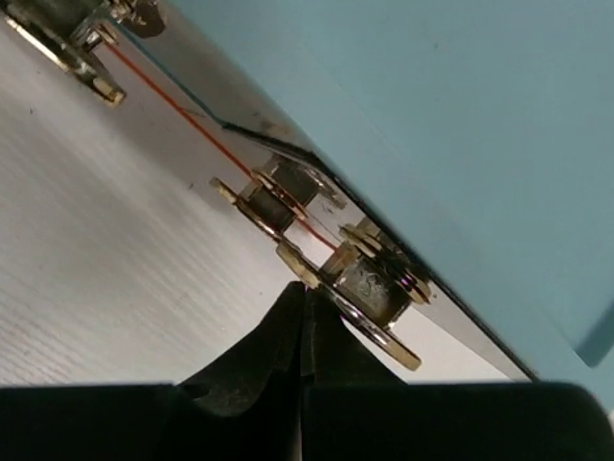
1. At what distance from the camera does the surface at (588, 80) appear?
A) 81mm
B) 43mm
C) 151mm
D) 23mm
A
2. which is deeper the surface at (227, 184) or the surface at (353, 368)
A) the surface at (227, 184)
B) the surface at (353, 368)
A
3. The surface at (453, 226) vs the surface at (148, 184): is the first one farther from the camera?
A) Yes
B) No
B
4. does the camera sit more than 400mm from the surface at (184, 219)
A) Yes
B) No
B
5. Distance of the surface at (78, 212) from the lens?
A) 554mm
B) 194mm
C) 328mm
B
